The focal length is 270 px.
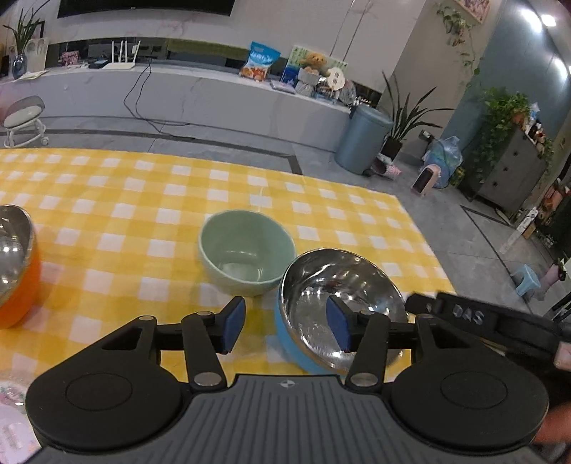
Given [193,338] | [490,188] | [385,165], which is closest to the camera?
[193,338]

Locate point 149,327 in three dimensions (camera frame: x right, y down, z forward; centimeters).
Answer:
(-4.8, 3.2, 8.2)

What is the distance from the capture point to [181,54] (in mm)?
1285

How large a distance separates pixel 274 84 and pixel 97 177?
1.428 meters

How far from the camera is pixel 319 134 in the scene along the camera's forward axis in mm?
1591

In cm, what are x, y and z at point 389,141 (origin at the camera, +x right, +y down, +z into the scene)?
(75.2, -68.7, 171.7)

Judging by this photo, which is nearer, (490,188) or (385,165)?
(385,165)

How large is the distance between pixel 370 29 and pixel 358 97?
1.701 ft

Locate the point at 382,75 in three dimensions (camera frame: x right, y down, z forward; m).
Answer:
(0.694, -1.148, 1.541)

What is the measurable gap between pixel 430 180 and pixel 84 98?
232.2 centimetres

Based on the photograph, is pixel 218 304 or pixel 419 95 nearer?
pixel 218 304

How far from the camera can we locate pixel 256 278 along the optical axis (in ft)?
0.937

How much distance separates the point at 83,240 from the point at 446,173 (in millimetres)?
2298

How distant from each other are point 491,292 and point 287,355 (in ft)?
4.990

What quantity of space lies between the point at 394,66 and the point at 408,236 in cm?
168.3

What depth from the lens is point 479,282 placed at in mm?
1190

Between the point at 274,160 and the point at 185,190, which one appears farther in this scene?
the point at 274,160

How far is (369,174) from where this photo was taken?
157.9 cm

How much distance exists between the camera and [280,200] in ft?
1.343

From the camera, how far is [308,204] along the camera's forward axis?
0.427 meters

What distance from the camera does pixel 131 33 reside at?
3.540 feet

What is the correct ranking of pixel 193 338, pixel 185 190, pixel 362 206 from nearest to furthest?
pixel 193 338 < pixel 185 190 < pixel 362 206

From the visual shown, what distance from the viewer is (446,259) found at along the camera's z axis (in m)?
1.228
